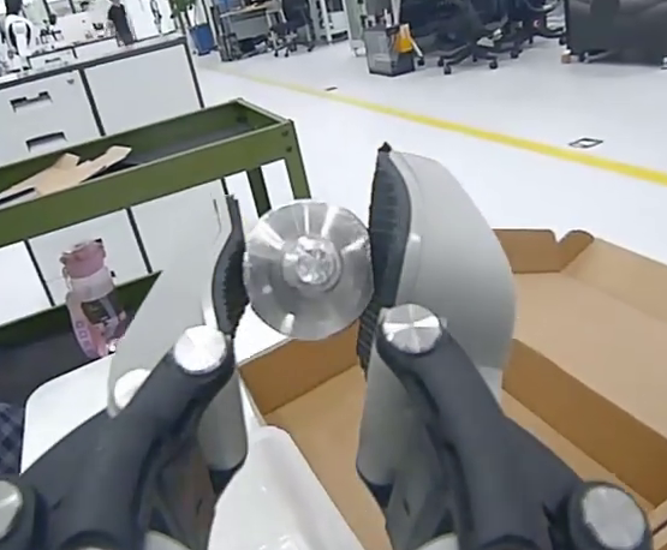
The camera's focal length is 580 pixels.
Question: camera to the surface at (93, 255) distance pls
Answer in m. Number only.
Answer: 1.027

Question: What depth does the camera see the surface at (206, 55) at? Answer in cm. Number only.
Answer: 615.9

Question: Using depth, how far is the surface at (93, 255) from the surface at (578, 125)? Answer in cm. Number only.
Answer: 234.1

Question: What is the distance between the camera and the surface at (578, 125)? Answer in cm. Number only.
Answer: 261.9

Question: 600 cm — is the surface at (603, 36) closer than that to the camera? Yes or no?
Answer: yes

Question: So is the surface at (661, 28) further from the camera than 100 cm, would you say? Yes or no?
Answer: yes

